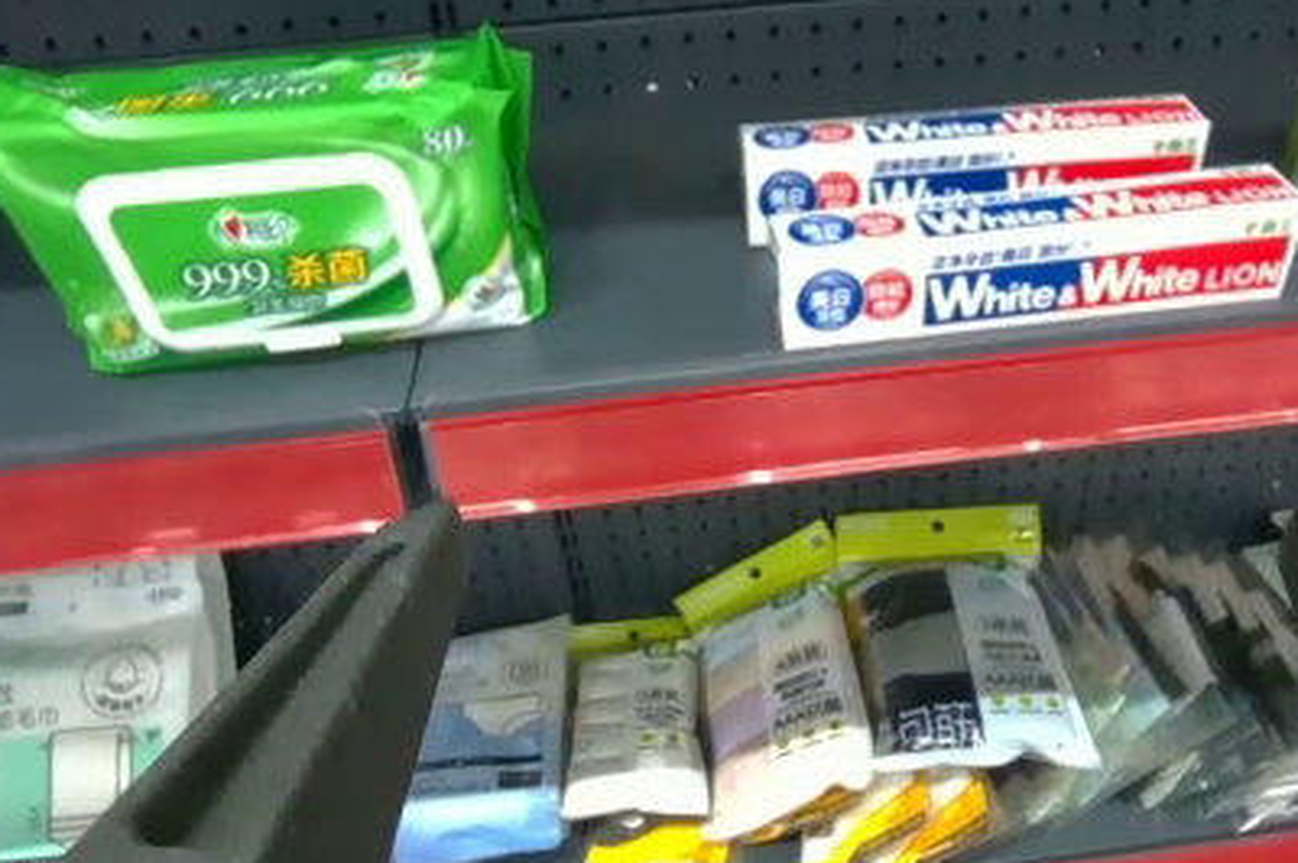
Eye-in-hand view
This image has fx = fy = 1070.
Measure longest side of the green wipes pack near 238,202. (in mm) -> 185 mm
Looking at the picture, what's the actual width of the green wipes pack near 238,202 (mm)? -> 113 mm
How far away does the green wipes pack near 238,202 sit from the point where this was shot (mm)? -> 389 mm
